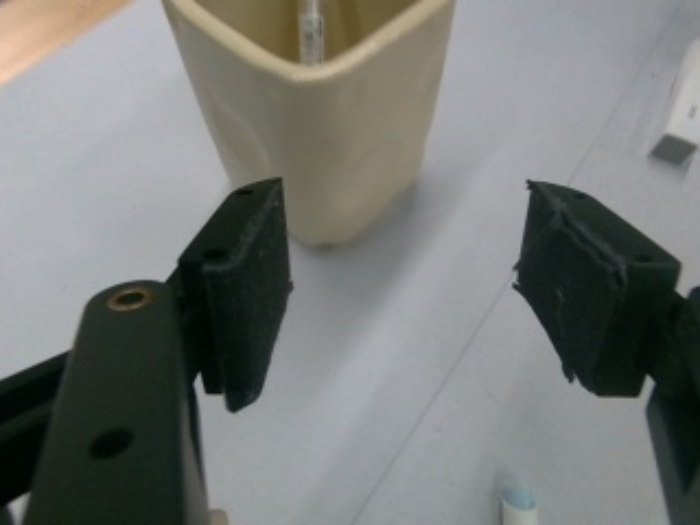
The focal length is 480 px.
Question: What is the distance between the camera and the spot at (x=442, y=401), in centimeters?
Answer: about 19.7cm

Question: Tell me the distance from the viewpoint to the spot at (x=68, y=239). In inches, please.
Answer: about 9.3in

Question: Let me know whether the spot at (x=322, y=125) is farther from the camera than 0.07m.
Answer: yes

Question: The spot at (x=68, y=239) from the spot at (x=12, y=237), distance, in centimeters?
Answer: about 2.8cm

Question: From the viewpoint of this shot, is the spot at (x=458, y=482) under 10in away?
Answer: yes

